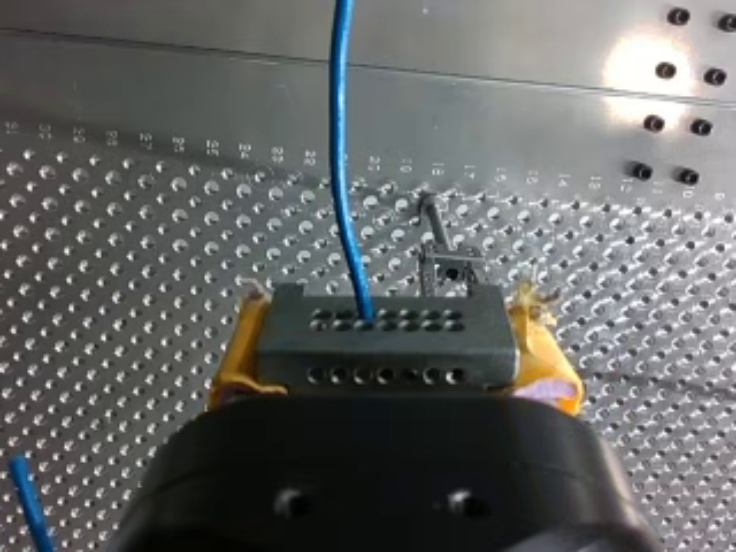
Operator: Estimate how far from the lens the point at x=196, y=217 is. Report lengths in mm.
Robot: 469 millimeters or so.
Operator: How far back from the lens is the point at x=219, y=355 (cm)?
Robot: The camera is 50.1 centimeters from the point at x=219, y=355.
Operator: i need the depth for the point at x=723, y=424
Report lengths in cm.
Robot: 51.8 centimeters.
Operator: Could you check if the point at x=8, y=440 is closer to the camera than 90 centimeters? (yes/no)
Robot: yes
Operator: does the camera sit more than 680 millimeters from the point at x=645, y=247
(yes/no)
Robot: no
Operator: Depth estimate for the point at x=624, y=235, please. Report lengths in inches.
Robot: Roughly 18.4 inches.
